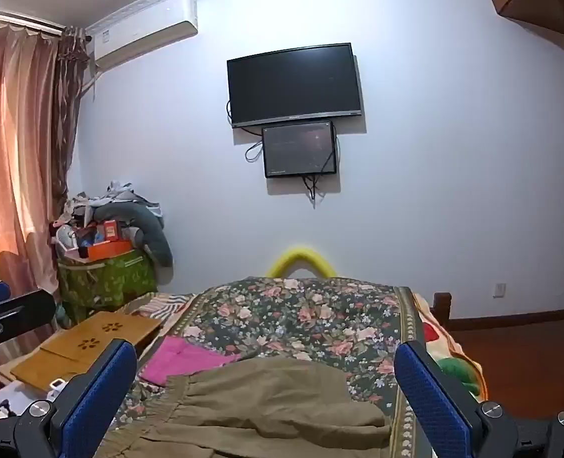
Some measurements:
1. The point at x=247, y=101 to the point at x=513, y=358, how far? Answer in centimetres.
Looks like 211.1 centimetres.
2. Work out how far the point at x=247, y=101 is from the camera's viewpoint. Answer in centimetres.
I'd say 166.3 centimetres.
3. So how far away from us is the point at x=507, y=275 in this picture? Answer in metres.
Close to 1.549 metres.
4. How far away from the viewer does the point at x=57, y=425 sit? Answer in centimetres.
Roughly 5.5 centimetres from the viewpoint.
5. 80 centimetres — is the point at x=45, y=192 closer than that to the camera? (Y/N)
N.
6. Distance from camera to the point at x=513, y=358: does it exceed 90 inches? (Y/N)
N.
